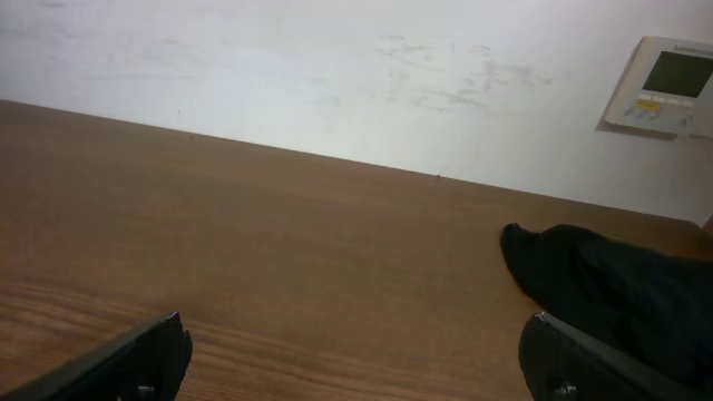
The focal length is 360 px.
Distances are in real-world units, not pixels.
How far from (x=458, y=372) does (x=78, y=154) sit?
1.840 feet

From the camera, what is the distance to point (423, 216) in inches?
19.57

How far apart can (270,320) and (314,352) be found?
49mm

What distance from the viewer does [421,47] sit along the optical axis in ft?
1.743

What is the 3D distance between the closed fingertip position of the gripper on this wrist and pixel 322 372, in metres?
0.201

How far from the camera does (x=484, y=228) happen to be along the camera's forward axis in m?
0.494

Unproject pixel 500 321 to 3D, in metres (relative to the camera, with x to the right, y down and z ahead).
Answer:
(0.141, 0.117, 0.344)

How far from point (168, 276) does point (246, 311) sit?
85 millimetres

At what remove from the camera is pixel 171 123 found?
24.78 inches

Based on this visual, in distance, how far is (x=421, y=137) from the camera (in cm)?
59.8

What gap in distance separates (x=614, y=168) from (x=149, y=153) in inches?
29.05

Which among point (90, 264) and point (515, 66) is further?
point (515, 66)

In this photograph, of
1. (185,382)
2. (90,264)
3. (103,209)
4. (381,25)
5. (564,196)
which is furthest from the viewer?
(564,196)

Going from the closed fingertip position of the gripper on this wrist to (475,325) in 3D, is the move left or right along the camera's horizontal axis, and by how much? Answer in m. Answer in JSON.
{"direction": "right", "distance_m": 0.113}

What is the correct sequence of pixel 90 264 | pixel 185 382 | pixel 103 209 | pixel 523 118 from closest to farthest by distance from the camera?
pixel 185 382 → pixel 90 264 → pixel 103 209 → pixel 523 118

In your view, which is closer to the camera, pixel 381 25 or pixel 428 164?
pixel 381 25

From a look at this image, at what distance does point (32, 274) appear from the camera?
1.020ft

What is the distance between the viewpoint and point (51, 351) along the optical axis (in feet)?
0.833

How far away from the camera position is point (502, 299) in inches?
14.66

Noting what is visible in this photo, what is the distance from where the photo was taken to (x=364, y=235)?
0.438 meters

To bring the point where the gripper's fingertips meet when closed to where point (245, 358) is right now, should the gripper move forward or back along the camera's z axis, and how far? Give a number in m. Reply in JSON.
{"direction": "forward", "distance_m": 0.177}

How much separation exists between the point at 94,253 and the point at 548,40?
618 millimetres

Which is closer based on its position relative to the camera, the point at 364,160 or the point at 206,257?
the point at 206,257

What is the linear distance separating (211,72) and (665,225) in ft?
2.576

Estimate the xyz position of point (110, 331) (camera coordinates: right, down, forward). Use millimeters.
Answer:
(-185, 101, 274)

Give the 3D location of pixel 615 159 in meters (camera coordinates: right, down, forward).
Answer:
(0.427, -0.064, 0.583)

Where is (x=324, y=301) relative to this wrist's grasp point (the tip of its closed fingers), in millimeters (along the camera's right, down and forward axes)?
(-26, 59, 240)
